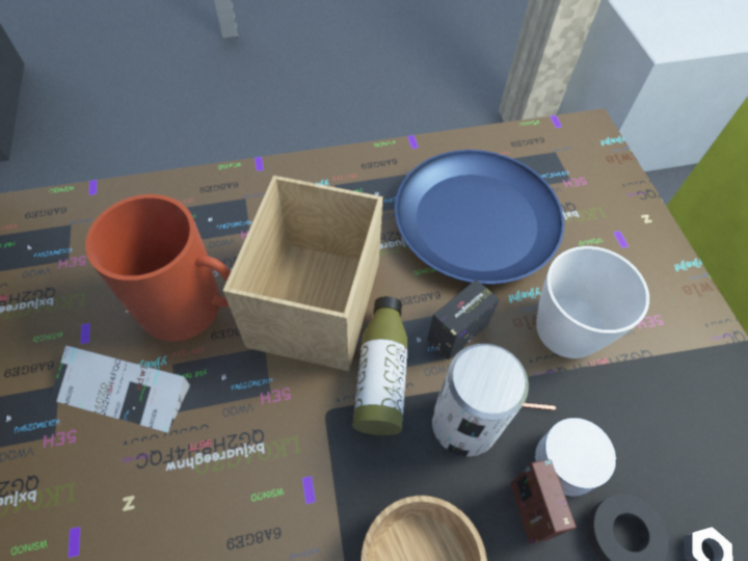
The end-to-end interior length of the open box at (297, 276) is 133 mm.
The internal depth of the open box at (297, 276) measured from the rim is 116 mm.
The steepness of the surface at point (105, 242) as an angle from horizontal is 90°.
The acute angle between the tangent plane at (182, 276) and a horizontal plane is 90°.
